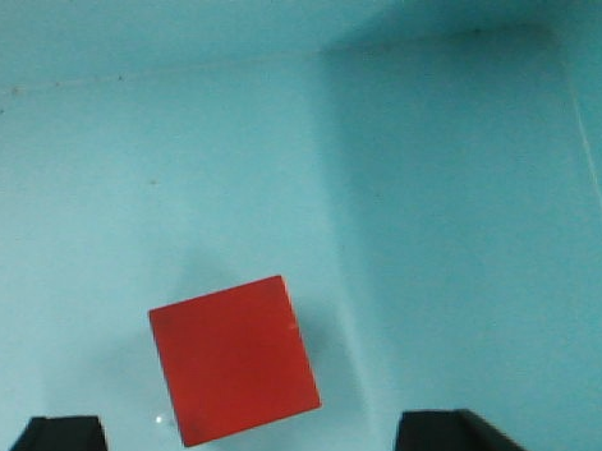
narrower than 5 cm, the red cube? Yes or no?
Answer: Yes.
how far away is the red cube from the camera in this shot
Roughly is fine.
Answer: 16 cm.
